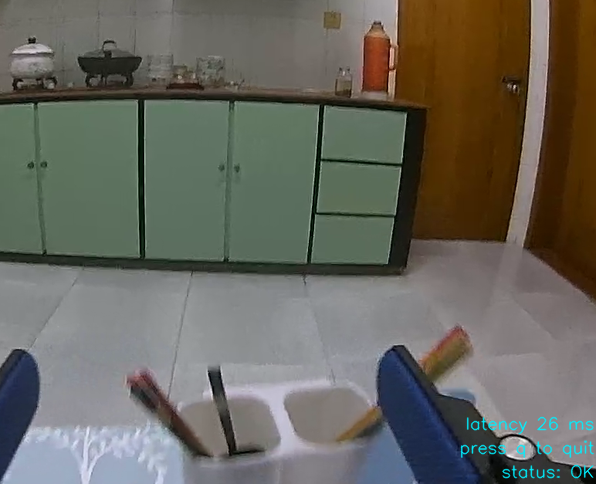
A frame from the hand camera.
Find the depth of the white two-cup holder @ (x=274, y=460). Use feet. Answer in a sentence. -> The white two-cup holder @ (x=274, y=460) sits 1.0 feet from the camera.
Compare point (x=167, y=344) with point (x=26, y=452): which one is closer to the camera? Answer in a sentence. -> Of point (x=167, y=344) and point (x=26, y=452), the lower depth value goes to point (x=26, y=452).
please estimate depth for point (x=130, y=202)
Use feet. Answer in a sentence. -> Relative to the camera, point (x=130, y=202) sits at a depth of 6.3 feet.
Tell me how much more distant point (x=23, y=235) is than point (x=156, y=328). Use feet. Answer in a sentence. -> How much farther point (x=23, y=235) is than point (x=156, y=328) from the camera: 1.0 feet.
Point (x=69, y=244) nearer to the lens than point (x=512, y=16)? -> yes
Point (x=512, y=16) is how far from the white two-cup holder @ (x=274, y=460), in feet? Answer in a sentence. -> Measured in 3D, the distance from the white two-cup holder @ (x=274, y=460) to point (x=512, y=16) is 9.4 feet.
